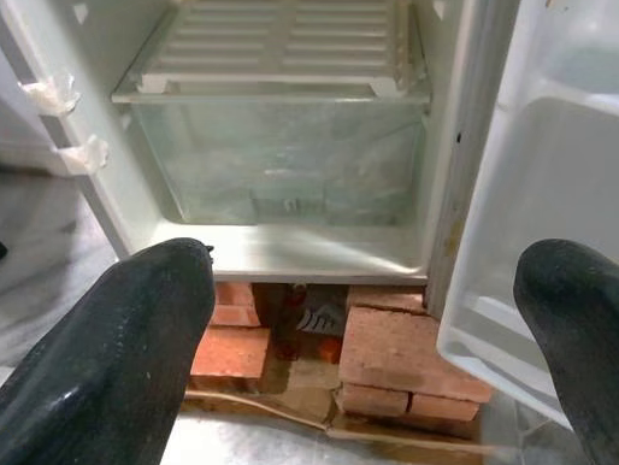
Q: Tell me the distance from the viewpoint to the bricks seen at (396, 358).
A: 64.4 centimetres, roughly.
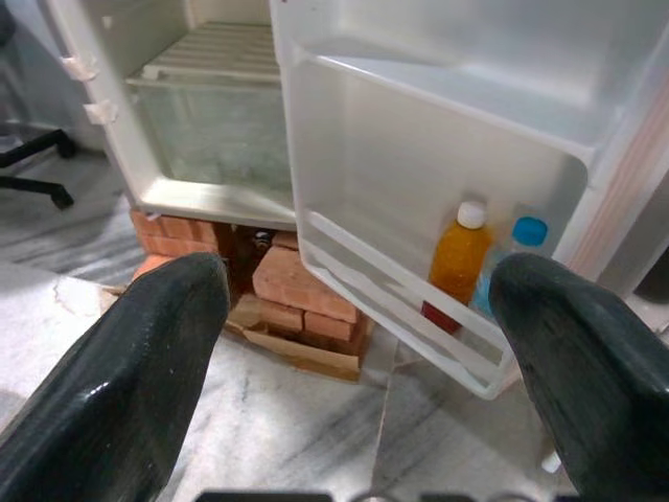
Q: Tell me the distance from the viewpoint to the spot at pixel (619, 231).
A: 31.7 centimetres, roughly.
